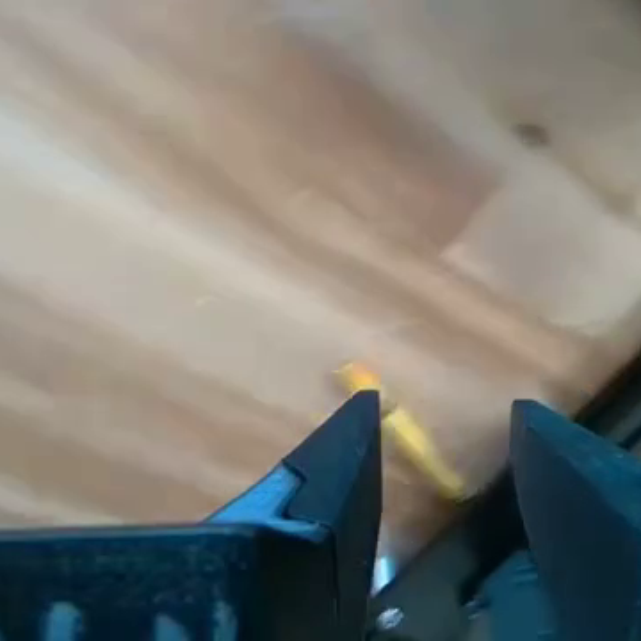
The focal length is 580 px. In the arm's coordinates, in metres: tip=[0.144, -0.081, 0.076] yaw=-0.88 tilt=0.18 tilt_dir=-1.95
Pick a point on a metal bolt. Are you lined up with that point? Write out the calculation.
Metal bolt: at (389, 615)
Where the gripper would land: (412, 237)
Error right in the image ≈ -0.012 m
Error up in the image ≈ -0.168 m
Image right, in the arm's axes = (cos(yaw), sin(yaw)) = (cos(-0.88), sin(-0.88)) = (0.637, -0.771)
Image up, in the arm's axes = (-sin(yaw), cos(yaw)) = (0.771, 0.637)
Move = error right × image right + error up × image up = -0.012 × (0.637, -0.771) + (-0.168) × (0.771, 0.637) = (-0.137, -0.098) m
Target = tip + move = (0.144, -0.081) + (-0.137, -0.098) = (0.007, -0.179) m
Distance to move = √((-0.137)² + (-0.098)²) = 0.168 m
Lined up (within 0.02 m)? 0.168 ≥ 0.02, so no
